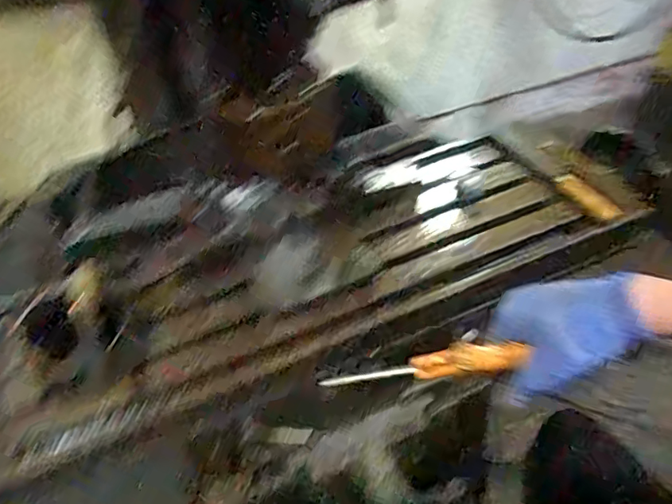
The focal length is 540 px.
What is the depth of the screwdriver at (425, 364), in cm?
42.2
